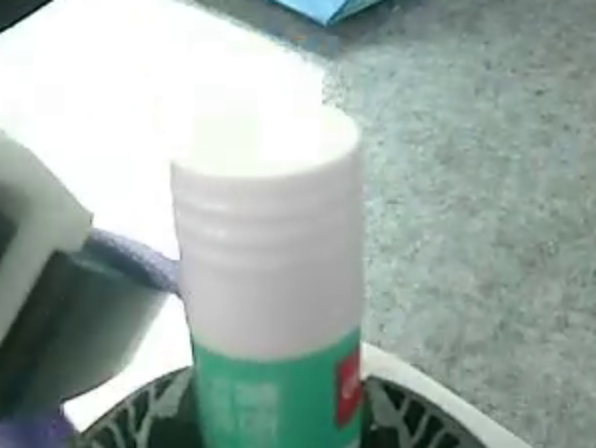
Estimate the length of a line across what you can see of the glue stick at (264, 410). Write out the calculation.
True span ~ 2.1 cm
Opposite edges: (199, 410), (361, 410)
Span in the image = 361 - 199 = 162 px
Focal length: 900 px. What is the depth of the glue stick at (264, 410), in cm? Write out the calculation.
Distance = focal length * true span / span in the image = 900 * 2.1 / 162 = 11.7 cm
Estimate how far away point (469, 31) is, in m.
0.50
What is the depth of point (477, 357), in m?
0.35
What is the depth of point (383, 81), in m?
0.48
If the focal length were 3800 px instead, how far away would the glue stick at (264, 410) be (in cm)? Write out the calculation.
Distance = focal length * true span / span in the image = 3800 * 2.1 / 162 = 49.3 cm
